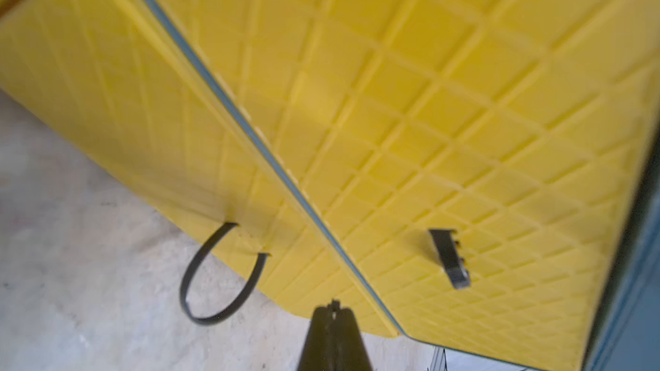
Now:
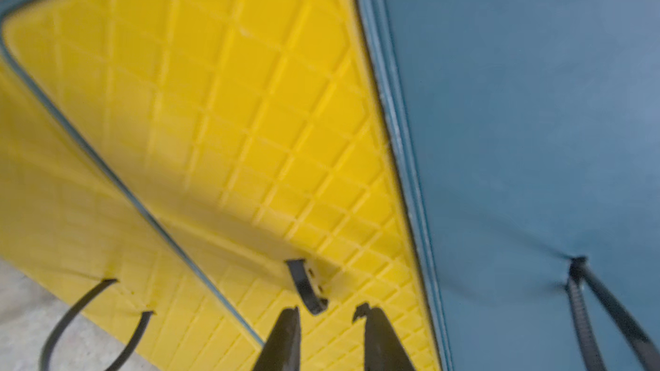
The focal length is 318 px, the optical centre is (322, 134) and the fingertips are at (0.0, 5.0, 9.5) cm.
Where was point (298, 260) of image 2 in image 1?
[445, 230]
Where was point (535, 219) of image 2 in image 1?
out of view
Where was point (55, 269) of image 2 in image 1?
[181, 207]
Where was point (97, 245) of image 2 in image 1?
[222, 191]
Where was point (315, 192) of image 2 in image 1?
[506, 158]
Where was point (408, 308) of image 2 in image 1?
[575, 294]
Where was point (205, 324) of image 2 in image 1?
[319, 271]
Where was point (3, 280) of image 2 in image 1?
[139, 213]
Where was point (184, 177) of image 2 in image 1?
[329, 132]
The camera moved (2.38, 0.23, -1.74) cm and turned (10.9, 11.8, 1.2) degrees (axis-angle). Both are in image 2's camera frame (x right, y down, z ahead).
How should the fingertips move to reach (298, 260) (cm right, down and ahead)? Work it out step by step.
Same point in image 1: (445, 230)
Lens distortion: small
Without the rotation = (445, 230) rotated by (-10.9, -11.8, -1.2) degrees = (383, 291)
Disparity in x = 383 - 298 = 85 px
Pixels from centre = 383 - 322 = 61 px
Depth = (focal length * move right - pixels from centre * move ahead) / disparity = (318 * 2.38 - 61 * (-1.74)) / 85 = (756.84 - (-106.14)) / 85 = 862.98 / 85 = 10.2 cm
Right of the camera ~ -0.8 cm
Down from the camera ~ 3.8 cm
Offset = (right, down, depth) - fingertips = (-0.8, 3.8, 10.2) - (0.0, 5.0, 9.5) = (-0.8, -1.2, 0.7) cm
Between the fingers? maybe
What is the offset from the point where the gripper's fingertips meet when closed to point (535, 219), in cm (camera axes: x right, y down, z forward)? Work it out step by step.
Same point in image 1: out of view, so can't triangulate
Depth by eye ~ 7.8 cm
Right of the camera ~ 5.2 cm
Down from the camera ~ 1.9 cm
Offset = (right, down, depth) - fingertips = (5.2, 1.9, 7.8) - (0.0, 5.0, 9.5) = (5.2, -3.1, -1.7) cm
Between the fingers? no
